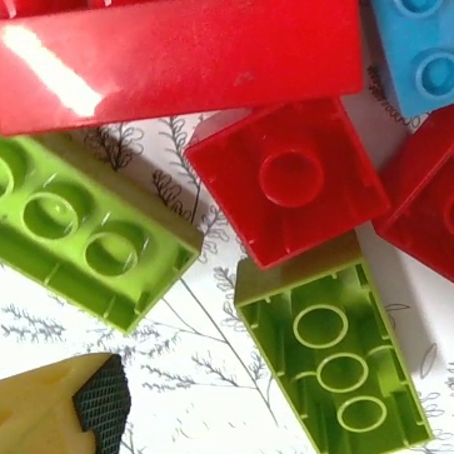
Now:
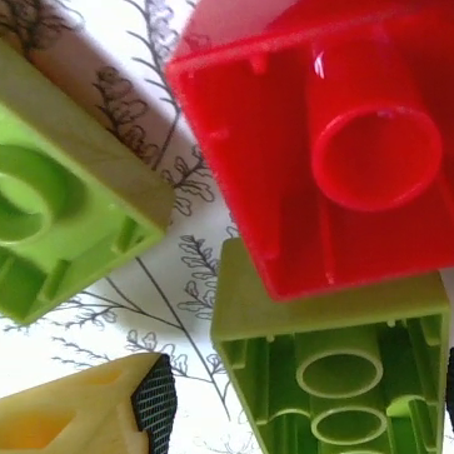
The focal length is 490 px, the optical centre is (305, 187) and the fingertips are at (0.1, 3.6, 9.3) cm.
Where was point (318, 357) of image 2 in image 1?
[303, 313]
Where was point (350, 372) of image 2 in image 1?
[330, 327]
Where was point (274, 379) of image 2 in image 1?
[288, 349]
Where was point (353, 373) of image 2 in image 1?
[332, 327]
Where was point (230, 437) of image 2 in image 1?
[282, 444]
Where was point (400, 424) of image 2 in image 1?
[386, 374]
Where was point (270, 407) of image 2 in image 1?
[288, 367]
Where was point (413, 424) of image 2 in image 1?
[395, 372]
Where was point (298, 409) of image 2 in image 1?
[309, 371]
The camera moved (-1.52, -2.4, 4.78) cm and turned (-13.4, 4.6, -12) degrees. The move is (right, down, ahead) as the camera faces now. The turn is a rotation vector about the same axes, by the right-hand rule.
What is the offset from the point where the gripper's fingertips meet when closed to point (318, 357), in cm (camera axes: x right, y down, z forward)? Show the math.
In image 1: (303, 313)
Lens distortion: small
With the camera's turn undone = (303, 313) rotated by (13.4, -4.6, 12) degrees = (251, 190)
Disparity in y = 190 - 357 = -167 px
Pixels from centre = 190 - 187 = 3 px
Depth = (focal length * move down - pixels from centre * move ahead) / disparity = (490 * (-2.4) - 3 * 4.78) / (-167) = (-1176 - 14.34) / (-167) = -1190.34 / (-167) = 7.1 cm
Right of the camera = (x - centre x) * depth / focal length = (318 - 305) * 7.1 / 490 = 0.2 cm
Down from the camera = (y - centre y) * depth / focal length = (357 - 187) * 7.1 / 490 = 2.5 cm
From the fingertips = (right, down, depth) - fingertips = (0.2, 2.5, 7.1) - (0.1, 3.6, 9.3) = (0.1, -1.1, -2.2) cm
If I closed now, would that point be between the fingertips? no
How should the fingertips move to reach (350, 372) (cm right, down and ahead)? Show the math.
In image 1: (330, 327)
Lens distortion: small
With the camera's turn undone = (330, 327) rotated by (13.4, -4.6, 12) degrees = (274, 208)
Disparity in y = 208 - 372 = -164 px
Pixels from centre = 208 - 187 = 21 px
Depth = (focal length * move down - pixels from centre * move ahead) / disparity = (490 * (-2.4) - 21 * 4.78) / (-164) = (-1176 - 100.38) / (-164) = -1276.38 / (-164) = 7.8 cm
Right of the camera = (x - centre x) * depth / focal length = (350 - 305) * 7.8 / 490 = 0.7 cm
Down from the camera = (y - centre y) * depth / focal length = (372 - 187) * 7.8 / 490 = 2.9 cm
From the fingertips = (right, down, depth) - fingertips = (0.7, 2.9, 7.8) - (0.1, 3.6, 9.3) = (0.6, -0.7, -1.5) cm
If I closed now, would that point be between the fingertips? maybe
